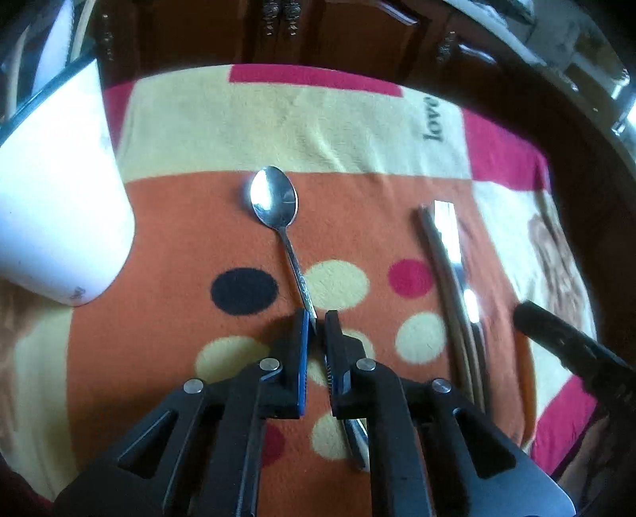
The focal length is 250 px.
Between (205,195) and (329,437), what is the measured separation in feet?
0.544

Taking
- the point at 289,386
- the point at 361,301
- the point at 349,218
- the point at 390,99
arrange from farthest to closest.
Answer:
the point at 390,99 → the point at 349,218 → the point at 361,301 → the point at 289,386

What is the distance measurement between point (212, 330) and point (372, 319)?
3.46 inches

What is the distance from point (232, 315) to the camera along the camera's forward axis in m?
0.122

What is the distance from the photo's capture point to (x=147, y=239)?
0.131 metres

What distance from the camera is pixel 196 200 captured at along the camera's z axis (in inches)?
5.87

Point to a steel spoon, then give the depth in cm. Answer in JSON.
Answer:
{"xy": [273, 199], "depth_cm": 15.2}

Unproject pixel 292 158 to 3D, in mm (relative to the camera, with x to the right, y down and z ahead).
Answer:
(-16, -77, 175)

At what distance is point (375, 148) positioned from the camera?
19.0 cm

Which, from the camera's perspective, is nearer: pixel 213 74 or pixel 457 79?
pixel 213 74

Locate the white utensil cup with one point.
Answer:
(60, 199)

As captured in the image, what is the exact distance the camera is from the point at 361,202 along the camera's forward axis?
0.570ft

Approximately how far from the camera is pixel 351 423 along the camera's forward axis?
0.102m

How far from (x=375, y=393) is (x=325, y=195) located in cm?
13.6

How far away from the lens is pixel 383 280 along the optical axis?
14.8 centimetres

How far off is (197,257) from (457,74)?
79.3 cm

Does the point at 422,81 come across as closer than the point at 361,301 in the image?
No

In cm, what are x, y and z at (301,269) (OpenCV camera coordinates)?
(-0.7, 0.5, 14.1)

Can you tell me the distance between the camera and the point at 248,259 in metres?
0.138
